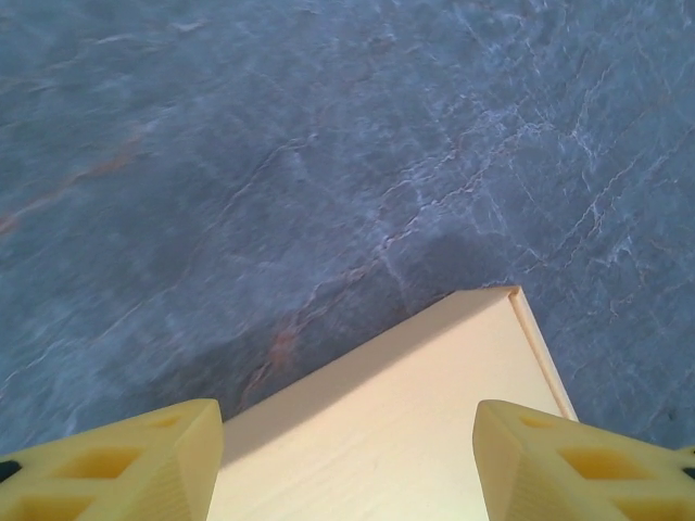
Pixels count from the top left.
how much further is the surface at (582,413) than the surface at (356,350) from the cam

Roughly 0.042 m.

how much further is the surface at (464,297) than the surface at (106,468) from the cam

Roughly 0.122 m.

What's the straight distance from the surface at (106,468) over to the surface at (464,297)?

Approximately 0.156 m.

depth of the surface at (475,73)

Roughly 0.229 m.

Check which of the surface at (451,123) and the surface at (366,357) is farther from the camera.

The surface at (451,123) is further away.

